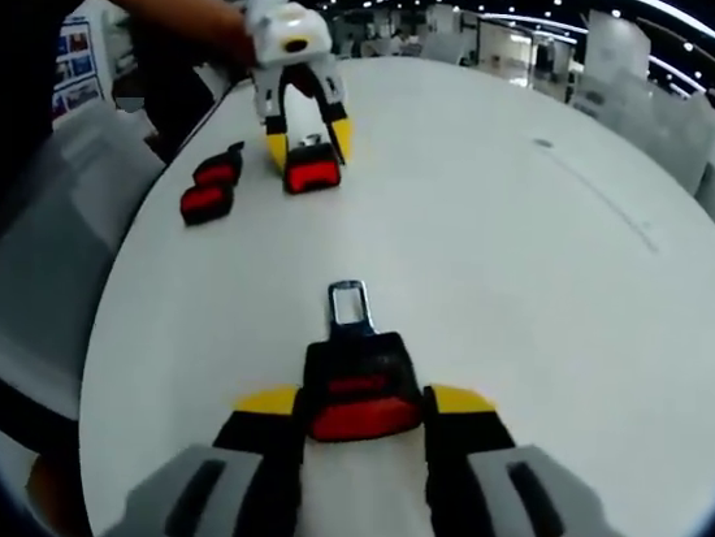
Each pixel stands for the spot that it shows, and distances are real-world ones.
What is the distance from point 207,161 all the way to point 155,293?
170 millimetres

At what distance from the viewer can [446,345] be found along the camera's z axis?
0.474 ft

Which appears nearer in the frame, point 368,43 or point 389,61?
point 389,61

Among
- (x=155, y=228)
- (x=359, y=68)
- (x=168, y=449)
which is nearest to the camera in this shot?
(x=168, y=449)

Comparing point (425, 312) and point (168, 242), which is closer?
point (425, 312)

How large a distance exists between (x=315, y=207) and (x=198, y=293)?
123 mm

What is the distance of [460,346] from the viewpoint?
0.14 metres

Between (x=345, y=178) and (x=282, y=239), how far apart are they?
0.10 m

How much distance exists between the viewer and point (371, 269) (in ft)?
0.60

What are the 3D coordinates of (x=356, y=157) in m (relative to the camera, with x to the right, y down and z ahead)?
(0.000, -0.127, 0.299)

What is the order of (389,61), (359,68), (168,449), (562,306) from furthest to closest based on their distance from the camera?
(389,61), (359,68), (562,306), (168,449)

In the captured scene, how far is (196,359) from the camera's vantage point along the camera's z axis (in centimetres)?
14.3

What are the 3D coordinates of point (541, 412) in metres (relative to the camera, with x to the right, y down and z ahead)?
(0.101, 0.078, 0.110)

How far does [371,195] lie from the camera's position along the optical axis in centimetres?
24.4

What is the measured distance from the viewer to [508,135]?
0.36m

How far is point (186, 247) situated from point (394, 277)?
0.18 meters

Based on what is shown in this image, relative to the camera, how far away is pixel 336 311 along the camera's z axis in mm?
151

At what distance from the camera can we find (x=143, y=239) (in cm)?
23.1

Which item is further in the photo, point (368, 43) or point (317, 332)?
point (368, 43)

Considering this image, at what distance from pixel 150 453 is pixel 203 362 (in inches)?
2.86

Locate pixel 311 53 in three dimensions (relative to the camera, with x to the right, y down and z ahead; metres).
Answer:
(-0.044, -0.210, 0.207)

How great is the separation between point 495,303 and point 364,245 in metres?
0.10

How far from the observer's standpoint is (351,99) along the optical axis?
0.51m
